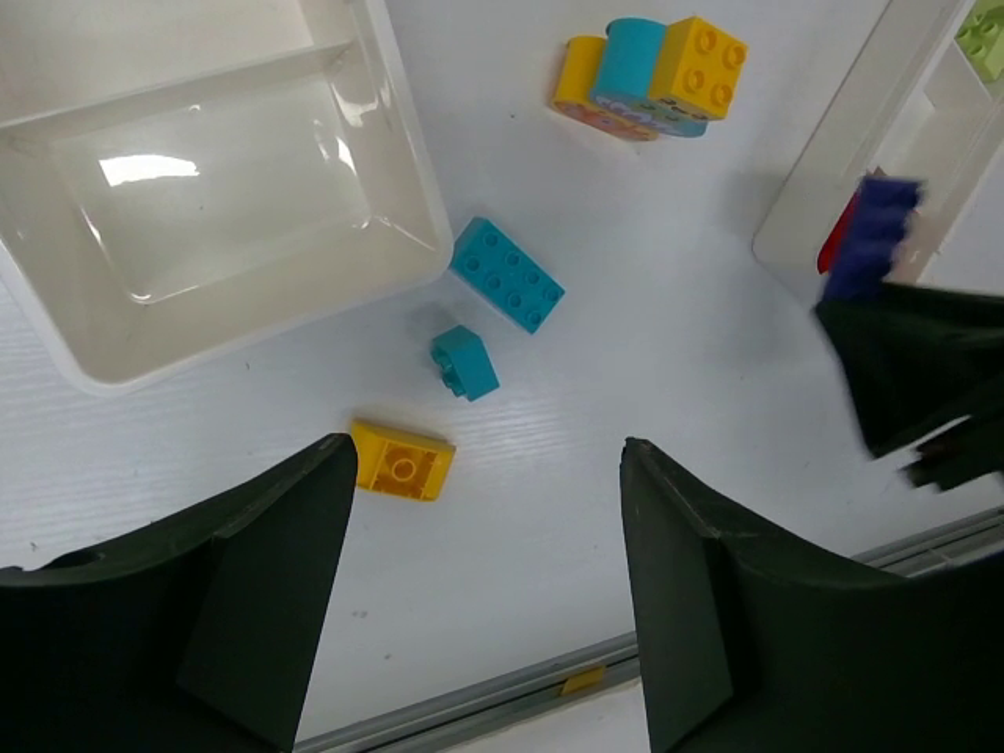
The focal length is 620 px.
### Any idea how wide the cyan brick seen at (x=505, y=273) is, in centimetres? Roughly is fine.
3 centimetres

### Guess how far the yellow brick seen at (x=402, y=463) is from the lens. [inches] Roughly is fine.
14 inches

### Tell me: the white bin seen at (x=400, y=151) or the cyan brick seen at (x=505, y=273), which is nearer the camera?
the white bin

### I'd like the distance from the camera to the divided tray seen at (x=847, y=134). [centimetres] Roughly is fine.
38 centimetres

